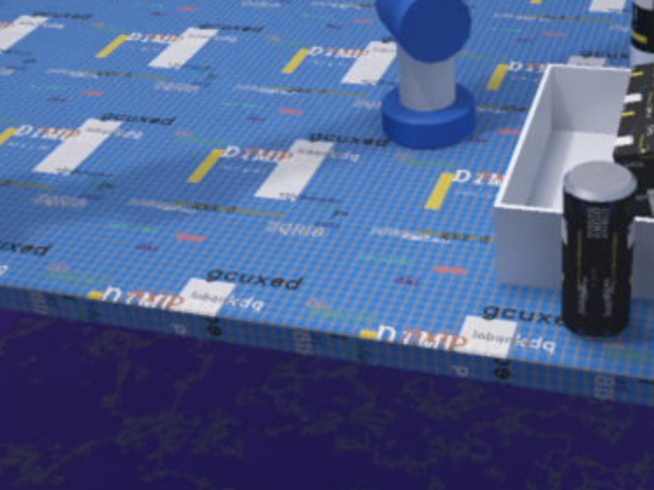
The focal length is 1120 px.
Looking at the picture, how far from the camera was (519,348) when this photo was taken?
84.8 centimetres

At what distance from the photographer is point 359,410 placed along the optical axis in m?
1.894

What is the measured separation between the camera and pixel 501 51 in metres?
1.276

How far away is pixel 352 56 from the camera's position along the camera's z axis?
130.2 cm

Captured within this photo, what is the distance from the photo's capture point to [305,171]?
1.096 m

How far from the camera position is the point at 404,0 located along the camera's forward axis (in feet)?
3.382

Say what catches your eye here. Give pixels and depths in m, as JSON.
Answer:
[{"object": "can", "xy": [597, 249], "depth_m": 0.792}]

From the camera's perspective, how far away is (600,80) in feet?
3.478

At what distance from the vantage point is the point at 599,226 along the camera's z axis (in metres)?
0.780
